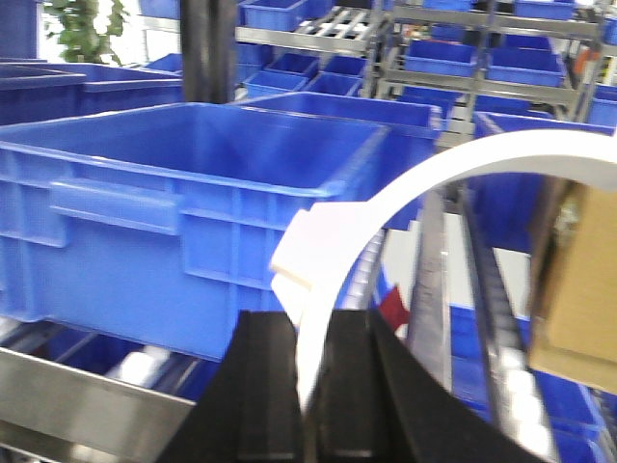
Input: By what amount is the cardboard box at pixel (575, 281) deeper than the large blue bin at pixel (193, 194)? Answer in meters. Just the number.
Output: 0.059
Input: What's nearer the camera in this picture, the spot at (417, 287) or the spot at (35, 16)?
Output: spot at (417, 287)
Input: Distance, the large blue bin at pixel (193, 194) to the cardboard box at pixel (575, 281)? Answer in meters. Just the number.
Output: 0.336
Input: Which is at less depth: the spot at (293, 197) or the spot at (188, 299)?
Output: spot at (293, 197)
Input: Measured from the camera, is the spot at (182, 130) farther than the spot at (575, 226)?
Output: Yes.
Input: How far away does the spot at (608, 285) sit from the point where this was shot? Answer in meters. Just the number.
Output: 0.415
